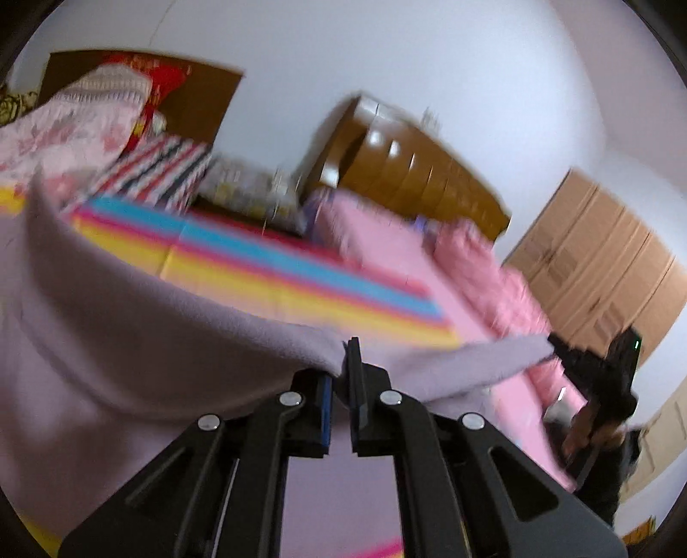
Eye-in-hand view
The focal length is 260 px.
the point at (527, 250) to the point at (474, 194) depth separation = 0.57 m
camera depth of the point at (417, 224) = 1.83 m
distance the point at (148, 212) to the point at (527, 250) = 3.30 m
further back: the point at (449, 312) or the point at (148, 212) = The point at (449, 312)
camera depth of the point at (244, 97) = 1.14 m
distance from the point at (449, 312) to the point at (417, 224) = 1.00 m
